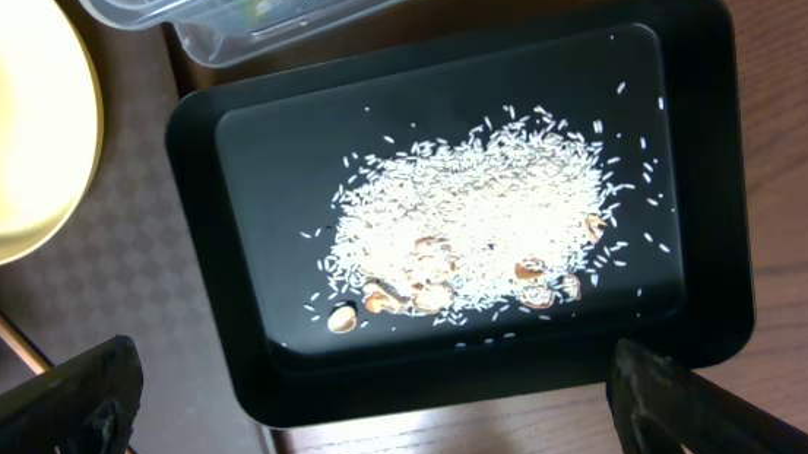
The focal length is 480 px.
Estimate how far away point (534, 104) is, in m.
0.26
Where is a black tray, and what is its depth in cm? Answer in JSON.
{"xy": [263, 130], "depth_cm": 26.8}
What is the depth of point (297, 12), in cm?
25.1
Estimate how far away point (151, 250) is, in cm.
28.7
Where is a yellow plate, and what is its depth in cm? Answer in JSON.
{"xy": [3, 123], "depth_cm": 27.7}
